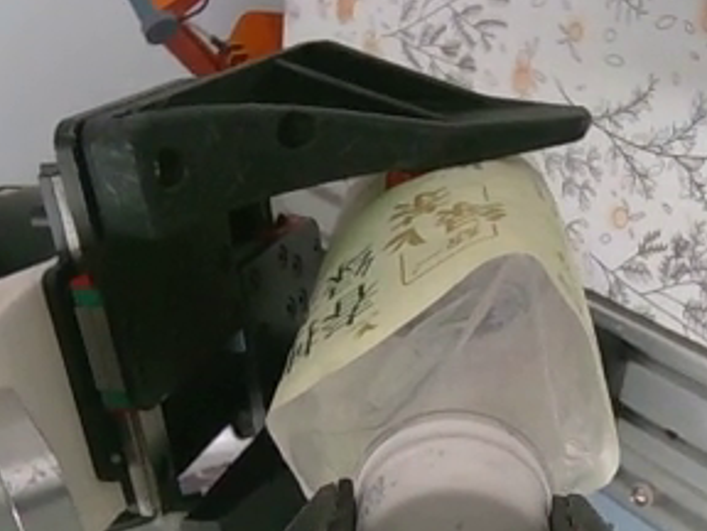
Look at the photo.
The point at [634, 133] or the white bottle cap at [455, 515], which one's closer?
the white bottle cap at [455, 515]

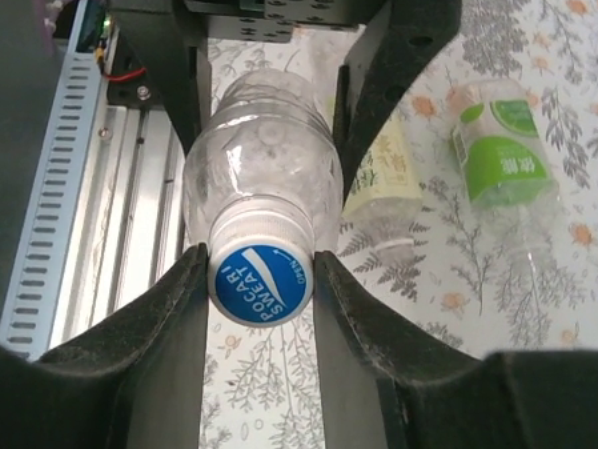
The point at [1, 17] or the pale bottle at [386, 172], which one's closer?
the pale bottle at [386, 172]

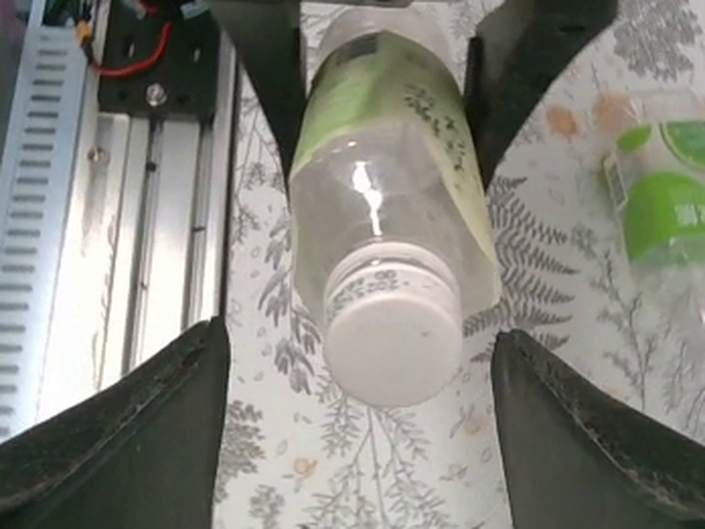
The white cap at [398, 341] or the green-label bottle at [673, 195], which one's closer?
the white cap

